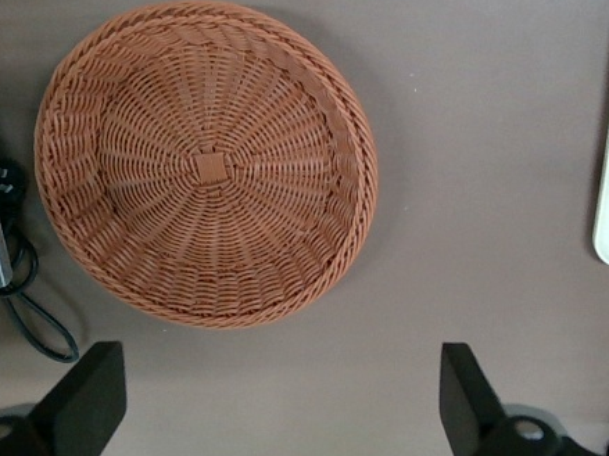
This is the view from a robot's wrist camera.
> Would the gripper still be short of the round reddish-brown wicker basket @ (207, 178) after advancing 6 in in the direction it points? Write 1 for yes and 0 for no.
1
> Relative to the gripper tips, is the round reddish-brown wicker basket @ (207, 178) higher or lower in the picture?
higher
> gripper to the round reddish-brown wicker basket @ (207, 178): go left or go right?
left
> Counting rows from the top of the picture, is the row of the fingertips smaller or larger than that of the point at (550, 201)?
larger
